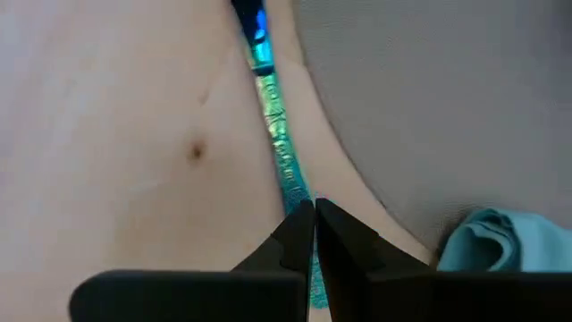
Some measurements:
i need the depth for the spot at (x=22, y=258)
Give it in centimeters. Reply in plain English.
That's 11.6 centimeters.

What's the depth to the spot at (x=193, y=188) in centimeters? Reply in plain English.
Somewhere near 13.0 centimeters.

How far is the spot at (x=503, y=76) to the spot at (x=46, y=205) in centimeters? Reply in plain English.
~23.8 centimeters

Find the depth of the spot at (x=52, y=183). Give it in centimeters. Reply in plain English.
Close to 11.8 centimeters.

